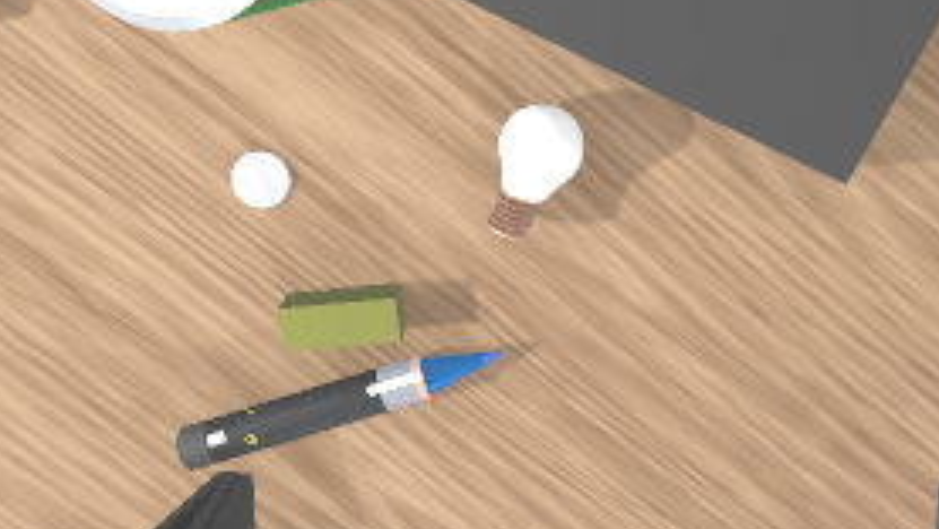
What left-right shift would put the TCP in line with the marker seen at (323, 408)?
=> left 90 millimetres
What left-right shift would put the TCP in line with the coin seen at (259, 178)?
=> left 115 millimetres
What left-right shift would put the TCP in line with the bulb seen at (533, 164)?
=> left 6 millimetres
